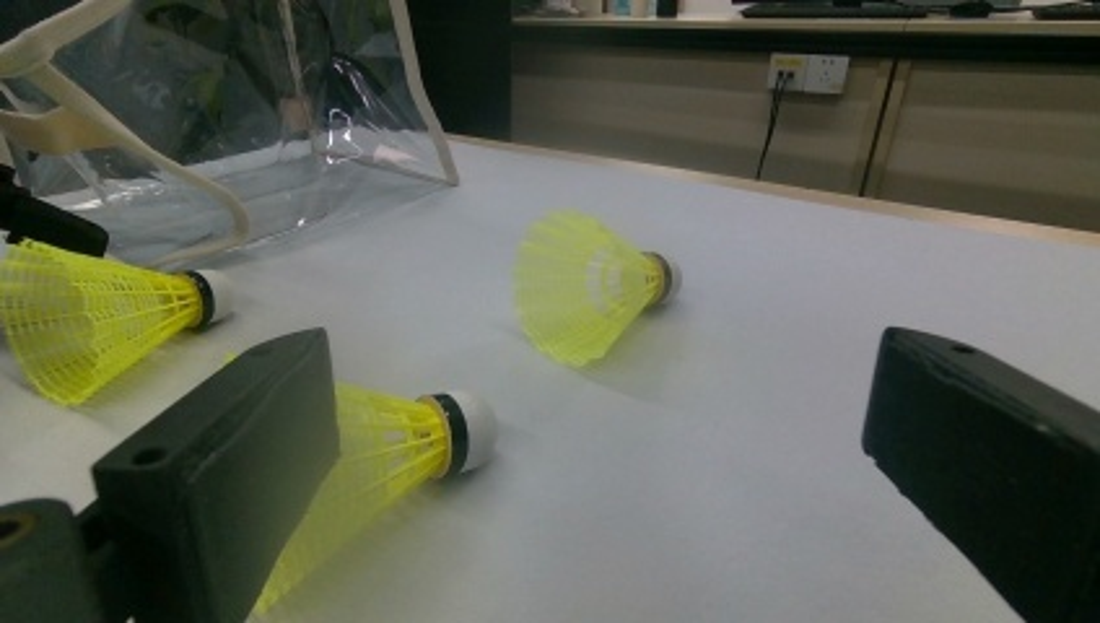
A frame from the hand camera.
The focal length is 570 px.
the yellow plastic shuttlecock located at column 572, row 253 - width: 5.9 cm
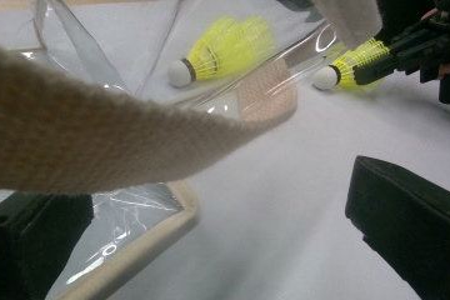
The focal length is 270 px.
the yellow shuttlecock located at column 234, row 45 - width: 5.3 cm
